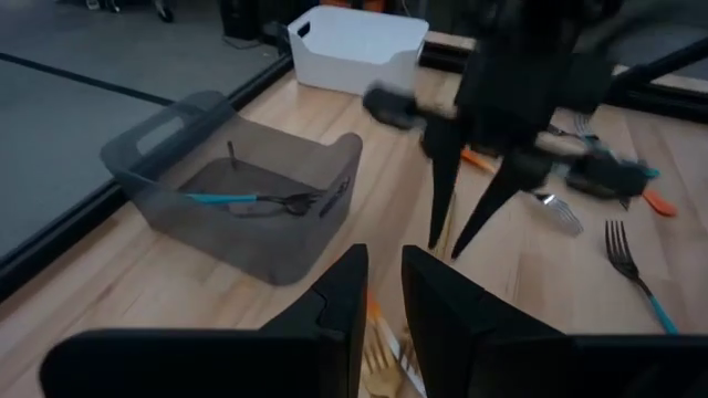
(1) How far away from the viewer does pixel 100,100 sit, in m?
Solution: 2.070 metres
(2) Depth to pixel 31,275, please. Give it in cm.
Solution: 29.5 centimetres
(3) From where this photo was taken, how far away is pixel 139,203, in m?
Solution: 0.314 metres
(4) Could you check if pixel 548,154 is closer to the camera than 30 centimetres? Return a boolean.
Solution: True
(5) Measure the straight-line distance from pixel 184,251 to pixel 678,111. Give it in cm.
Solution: 71.4 centimetres
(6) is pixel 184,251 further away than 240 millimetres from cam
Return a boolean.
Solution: True
